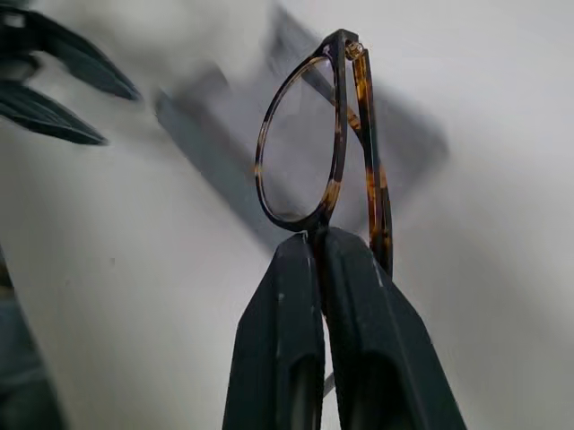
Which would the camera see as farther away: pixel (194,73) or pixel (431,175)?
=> Pixel (194,73).
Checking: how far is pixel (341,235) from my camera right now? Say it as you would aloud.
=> Nine centimetres.
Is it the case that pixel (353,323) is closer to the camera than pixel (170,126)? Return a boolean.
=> True
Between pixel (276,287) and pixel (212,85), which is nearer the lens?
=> Pixel (276,287).
